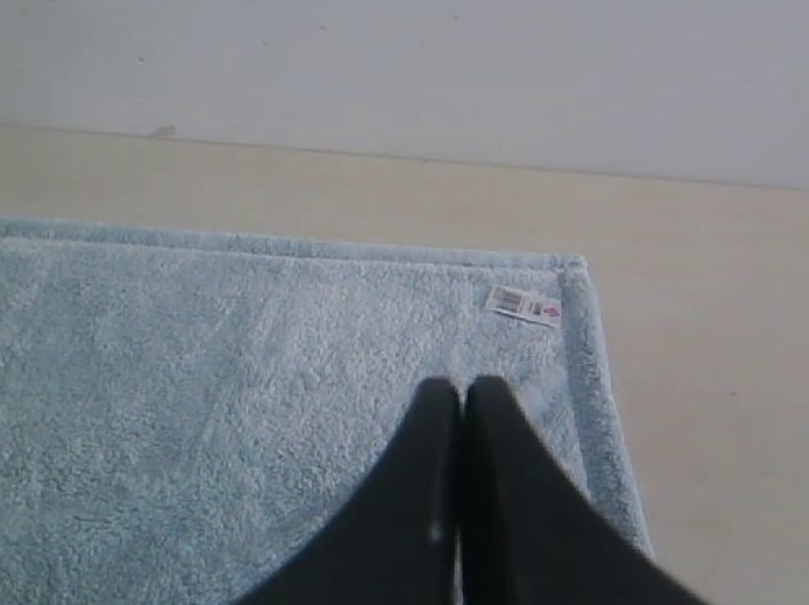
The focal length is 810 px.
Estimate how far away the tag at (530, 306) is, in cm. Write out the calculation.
Real size ~ 4.7 cm
Edge pixels: (489, 297), (560, 314)
Size in the image = sqrt((560 - 489)**2 + (314 - 297)**2) = 73 px
Depth = focal length * real size / size in the image = 810 * 4.7 / 73 = 52.2 cm
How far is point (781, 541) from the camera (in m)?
0.365
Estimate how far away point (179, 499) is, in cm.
35.1
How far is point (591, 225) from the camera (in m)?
0.625
